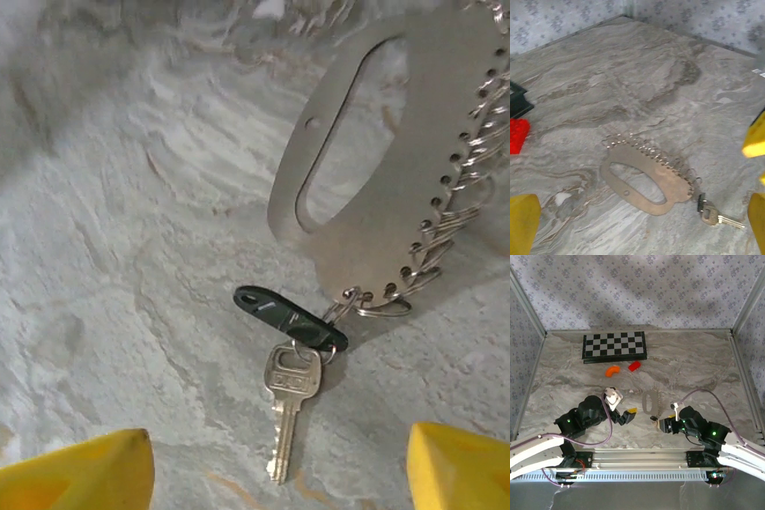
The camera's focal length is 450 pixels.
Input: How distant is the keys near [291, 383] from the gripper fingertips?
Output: 8.8 centimeters.
